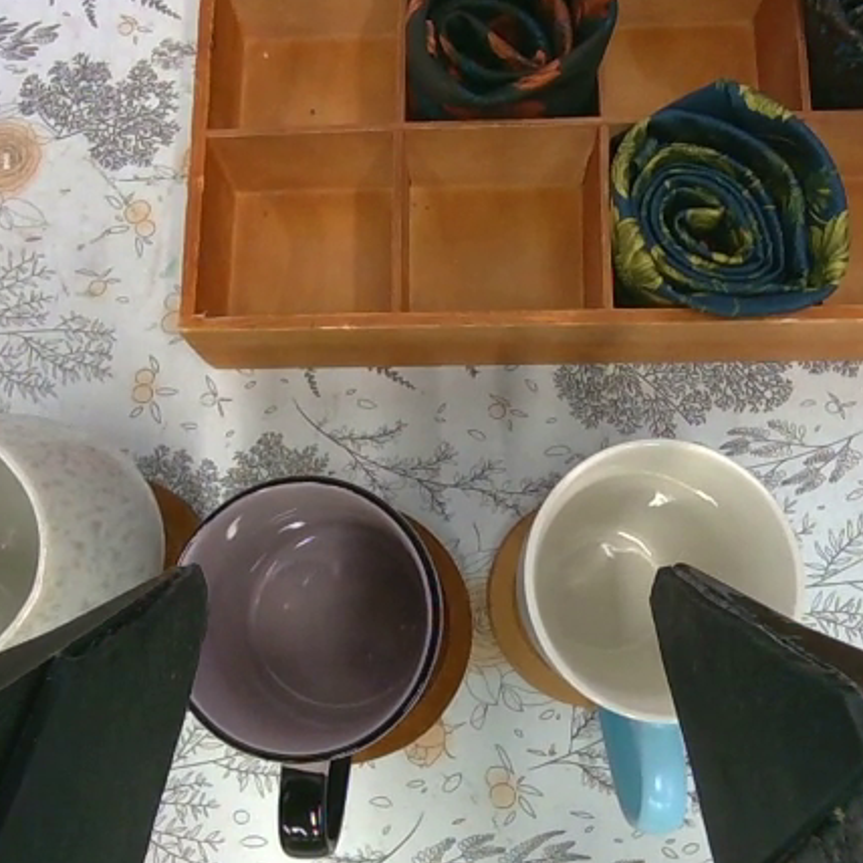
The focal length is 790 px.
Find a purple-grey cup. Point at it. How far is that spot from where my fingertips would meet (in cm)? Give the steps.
Where the fingertips would meet: at (429, 585), depth ~ 14.9 cm
Purple-grey cup: at (321, 615), depth ~ 33.0 cm
Ahead = object depth - fingertip depth = 33.0 - 14.9 = 18.1 cm
Right of the fingertips ~ -4.6 cm
Down from the fingertips ~ 3.5 cm
Total distance = sqrt(ahead**2 + right**2 + down**2) = sqrt(18.1**2 + (-4.6)**2 + 3.5**2) = 19.0 cm
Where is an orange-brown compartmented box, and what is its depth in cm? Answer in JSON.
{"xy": [325, 327], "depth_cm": 31.2}
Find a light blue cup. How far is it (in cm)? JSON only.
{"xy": [593, 577], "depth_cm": 33.8}
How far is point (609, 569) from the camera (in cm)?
33.8
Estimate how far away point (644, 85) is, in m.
0.372
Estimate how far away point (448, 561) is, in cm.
33.5
